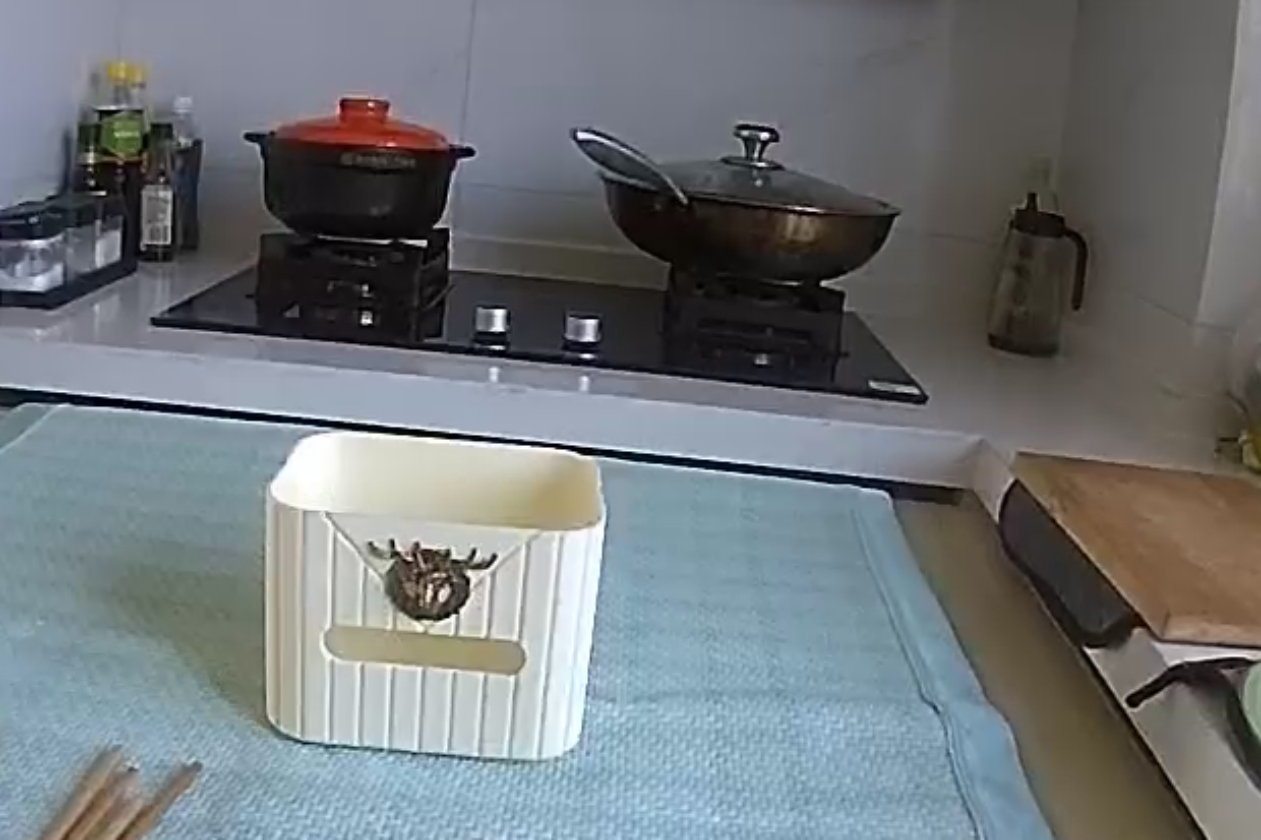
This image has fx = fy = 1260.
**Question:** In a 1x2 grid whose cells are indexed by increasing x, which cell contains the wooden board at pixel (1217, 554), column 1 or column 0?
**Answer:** Column 1

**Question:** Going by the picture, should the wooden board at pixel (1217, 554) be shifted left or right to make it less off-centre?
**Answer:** Left

